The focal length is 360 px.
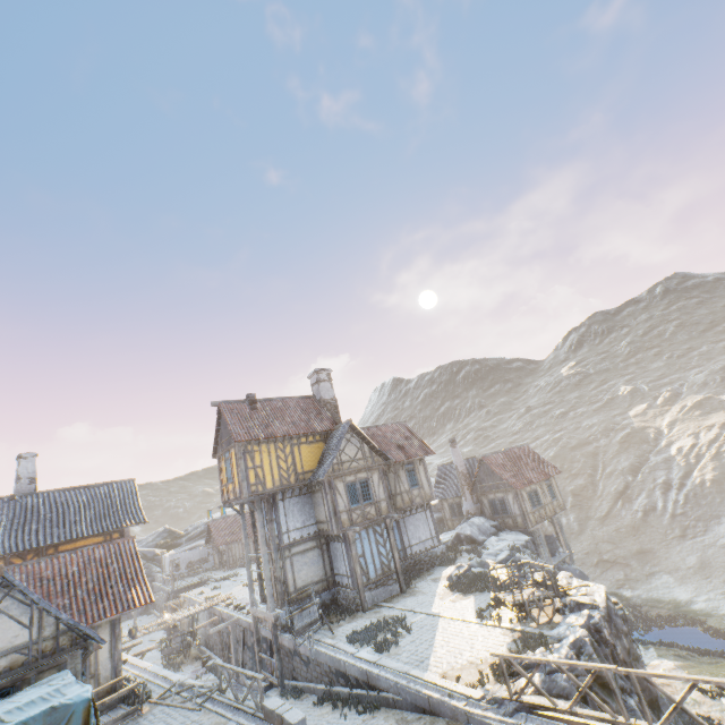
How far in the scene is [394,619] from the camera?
16.8 meters

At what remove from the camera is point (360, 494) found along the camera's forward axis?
21484 mm

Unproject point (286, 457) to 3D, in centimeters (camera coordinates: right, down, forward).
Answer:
(-458, 566, 2170)

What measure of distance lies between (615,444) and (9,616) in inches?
2785

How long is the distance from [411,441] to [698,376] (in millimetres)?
68467

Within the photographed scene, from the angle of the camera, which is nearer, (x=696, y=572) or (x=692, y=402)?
(x=696, y=572)

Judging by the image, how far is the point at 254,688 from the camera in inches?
783

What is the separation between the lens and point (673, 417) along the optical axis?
191 feet

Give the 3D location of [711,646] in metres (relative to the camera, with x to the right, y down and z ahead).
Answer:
(24.12, 19.58, 25.02)

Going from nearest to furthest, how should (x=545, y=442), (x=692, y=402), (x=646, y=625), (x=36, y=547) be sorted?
(x=36, y=547) → (x=646, y=625) → (x=692, y=402) → (x=545, y=442)

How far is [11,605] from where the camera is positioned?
10.9 meters

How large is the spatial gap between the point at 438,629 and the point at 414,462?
11.5 m

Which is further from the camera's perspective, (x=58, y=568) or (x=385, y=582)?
(x=385, y=582)

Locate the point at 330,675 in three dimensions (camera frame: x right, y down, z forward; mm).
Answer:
(-1361, 13204, 15281)

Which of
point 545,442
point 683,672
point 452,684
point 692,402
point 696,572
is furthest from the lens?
point 545,442

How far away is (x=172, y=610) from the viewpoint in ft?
127

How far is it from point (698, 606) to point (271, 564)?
34654 millimetres

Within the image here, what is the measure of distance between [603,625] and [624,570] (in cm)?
3330

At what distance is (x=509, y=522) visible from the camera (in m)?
29.3

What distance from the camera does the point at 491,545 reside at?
2500 centimetres

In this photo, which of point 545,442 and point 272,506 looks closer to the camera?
point 272,506

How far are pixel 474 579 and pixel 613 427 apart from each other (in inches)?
2375

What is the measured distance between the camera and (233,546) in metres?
44.8
